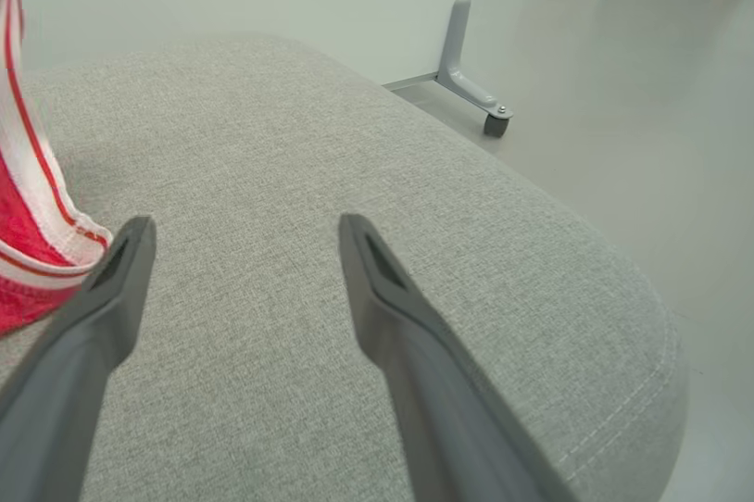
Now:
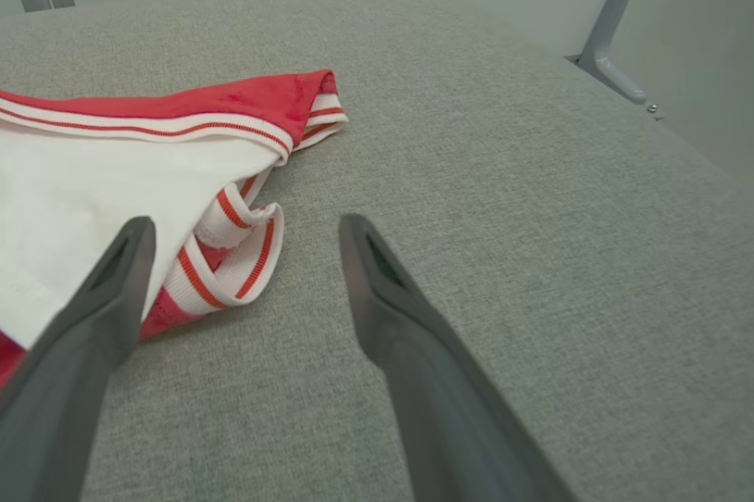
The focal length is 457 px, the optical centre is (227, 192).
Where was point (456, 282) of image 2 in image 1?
[265, 292]
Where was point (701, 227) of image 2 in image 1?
[467, 215]
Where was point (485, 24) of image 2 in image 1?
[314, 67]
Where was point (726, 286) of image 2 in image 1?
[483, 259]
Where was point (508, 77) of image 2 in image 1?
[325, 112]
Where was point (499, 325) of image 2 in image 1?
[298, 321]
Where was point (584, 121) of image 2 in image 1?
[382, 142]
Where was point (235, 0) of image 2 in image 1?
[99, 69]
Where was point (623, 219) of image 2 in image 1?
[404, 218]
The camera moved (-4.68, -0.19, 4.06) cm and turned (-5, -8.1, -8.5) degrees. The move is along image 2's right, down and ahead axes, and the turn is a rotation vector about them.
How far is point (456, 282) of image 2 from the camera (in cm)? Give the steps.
Same point in image 1: (265, 292)
Lens distortion: small
With the camera's turn undone = (265, 292) rotated by (5, 8.1, 8.5) degrees = (317, 262)
Parallax in x = 317 - 456 = -139 px
Pixels from centre = 317 - 227 = 90 px
Depth = (focal length × move right - pixels from centre × move ahead) / parallax = (457 × (-4.68) - 90 × 4.06) / (-139) = (-2138.76 - 365.4) / (-139) = -2504.16 / (-139) = 18.0 cm
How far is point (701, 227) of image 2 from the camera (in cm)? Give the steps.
Same point in image 1: (467, 215)
Lens distortion: too large to triangulate
Depth ≈ 20.1 cm
